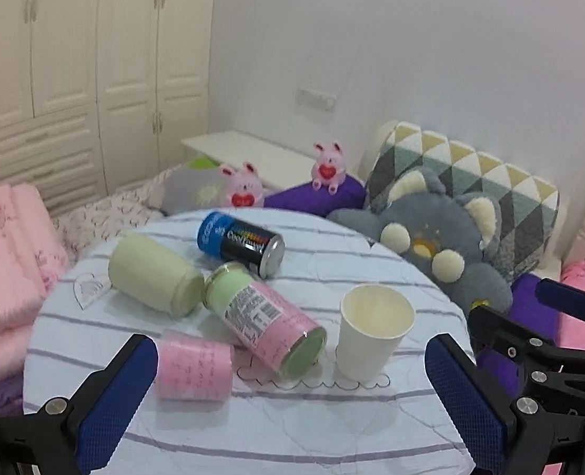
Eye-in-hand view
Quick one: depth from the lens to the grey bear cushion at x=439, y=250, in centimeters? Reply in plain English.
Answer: That's 83.4 cm.
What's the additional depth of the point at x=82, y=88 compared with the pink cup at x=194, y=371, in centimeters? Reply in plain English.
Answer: It's 111.4 cm farther away.
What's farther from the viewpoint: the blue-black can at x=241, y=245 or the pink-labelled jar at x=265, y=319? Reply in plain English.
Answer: Probably the blue-black can.
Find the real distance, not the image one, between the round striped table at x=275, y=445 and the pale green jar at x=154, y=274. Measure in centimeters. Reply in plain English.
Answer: Straight line: 21.7 cm.
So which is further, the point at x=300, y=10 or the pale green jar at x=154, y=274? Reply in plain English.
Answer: That would be the point at x=300, y=10.
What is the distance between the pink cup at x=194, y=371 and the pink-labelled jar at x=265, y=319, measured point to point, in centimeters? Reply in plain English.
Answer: Roughly 8.2 cm.
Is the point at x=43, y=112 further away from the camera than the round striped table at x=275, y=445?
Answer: yes
